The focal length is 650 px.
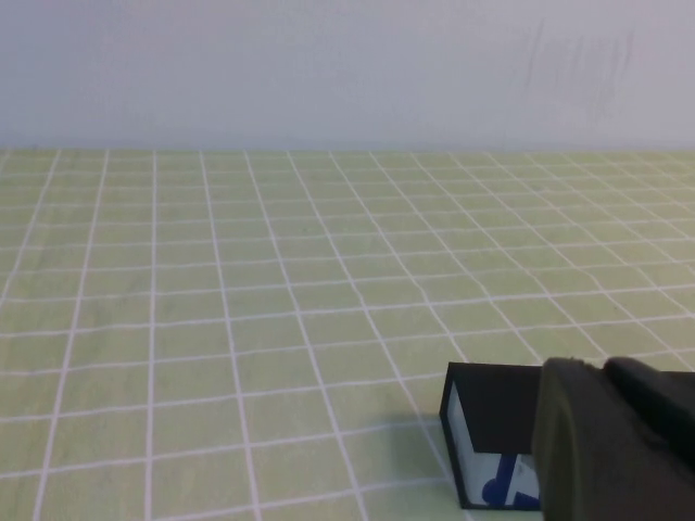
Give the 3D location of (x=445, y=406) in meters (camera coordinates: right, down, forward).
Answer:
(0.056, 0.075, 0.360)

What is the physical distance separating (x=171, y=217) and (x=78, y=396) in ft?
0.791

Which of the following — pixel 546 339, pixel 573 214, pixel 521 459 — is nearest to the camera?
pixel 521 459

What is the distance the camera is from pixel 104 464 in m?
0.332

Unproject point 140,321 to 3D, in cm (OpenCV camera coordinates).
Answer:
(-13.6, 3.6, 44.1)

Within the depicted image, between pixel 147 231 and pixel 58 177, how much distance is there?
159mm

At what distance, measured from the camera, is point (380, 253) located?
54.4cm

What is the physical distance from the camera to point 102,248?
52.7 centimetres

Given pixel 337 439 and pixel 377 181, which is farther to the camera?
pixel 377 181

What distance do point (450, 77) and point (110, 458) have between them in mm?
569

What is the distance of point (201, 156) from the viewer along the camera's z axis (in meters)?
0.723

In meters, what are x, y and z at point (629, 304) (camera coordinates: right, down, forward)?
(0.212, 0.026, 0.490)

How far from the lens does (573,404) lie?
93mm

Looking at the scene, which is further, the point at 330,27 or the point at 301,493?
the point at 330,27

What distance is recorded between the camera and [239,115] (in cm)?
72.6

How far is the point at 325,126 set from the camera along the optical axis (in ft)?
2.459

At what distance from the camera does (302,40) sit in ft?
2.278

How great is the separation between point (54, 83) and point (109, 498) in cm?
50.3

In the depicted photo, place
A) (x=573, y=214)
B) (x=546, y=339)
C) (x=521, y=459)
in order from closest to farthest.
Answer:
(x=521, y=459), (x=546, y=339), (x=573, y=214)

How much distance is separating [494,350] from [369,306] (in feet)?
0.306

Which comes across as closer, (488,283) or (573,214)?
(488,283)

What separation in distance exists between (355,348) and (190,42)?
1.350 feet

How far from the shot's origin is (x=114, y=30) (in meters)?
0.656
